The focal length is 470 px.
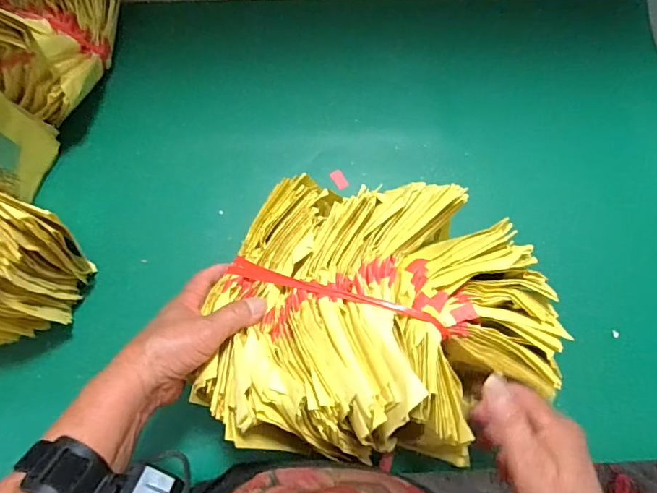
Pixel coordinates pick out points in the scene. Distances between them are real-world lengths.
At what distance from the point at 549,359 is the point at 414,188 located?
0.589 ft

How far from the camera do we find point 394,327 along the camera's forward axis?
37.3cm

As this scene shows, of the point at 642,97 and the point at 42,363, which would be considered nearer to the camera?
the point at 42,363

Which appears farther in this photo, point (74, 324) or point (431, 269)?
point (74, 324)

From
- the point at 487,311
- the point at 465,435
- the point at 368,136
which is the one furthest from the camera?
the point at 368,136

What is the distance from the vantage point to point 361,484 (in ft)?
1.14

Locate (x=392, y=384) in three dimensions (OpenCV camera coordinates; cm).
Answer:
(4.7, 10.2, 35.1)

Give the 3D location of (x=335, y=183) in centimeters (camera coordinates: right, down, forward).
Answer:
(0.8, -7.6, 56.0)

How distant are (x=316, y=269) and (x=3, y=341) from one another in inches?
12.91

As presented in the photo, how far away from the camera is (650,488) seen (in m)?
1.10

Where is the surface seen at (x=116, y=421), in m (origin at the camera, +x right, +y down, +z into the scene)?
(-0.146, 0.120, 0.328)

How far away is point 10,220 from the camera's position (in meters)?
0.40

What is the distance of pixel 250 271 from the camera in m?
0.43

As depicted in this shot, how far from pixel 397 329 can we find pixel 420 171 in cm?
25.7

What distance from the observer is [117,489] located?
31.0 cm

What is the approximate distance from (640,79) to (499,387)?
0.52m

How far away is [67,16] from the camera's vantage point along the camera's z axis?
20.94 inches

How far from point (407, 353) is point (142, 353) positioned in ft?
0.66

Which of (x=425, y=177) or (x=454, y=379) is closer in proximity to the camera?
(x=454, y=379)

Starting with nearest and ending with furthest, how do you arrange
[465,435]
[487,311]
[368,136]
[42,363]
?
[465,435]
[487,311]
[42,363]
[368,136]

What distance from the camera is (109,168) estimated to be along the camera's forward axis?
572mm

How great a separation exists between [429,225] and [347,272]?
0.08 m

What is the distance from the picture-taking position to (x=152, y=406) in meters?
0.36
